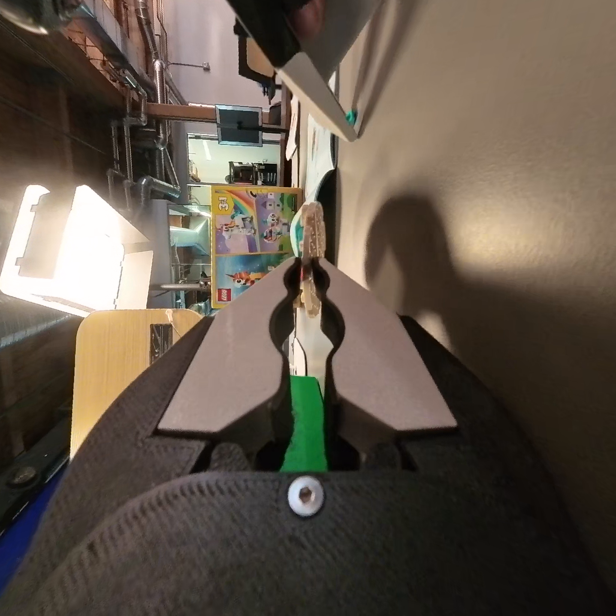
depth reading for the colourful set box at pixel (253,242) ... 47 centimetres
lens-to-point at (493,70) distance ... 7 centimetres
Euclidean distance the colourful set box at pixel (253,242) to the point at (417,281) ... 39 centimetres
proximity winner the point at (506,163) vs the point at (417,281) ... the point at (506,163)
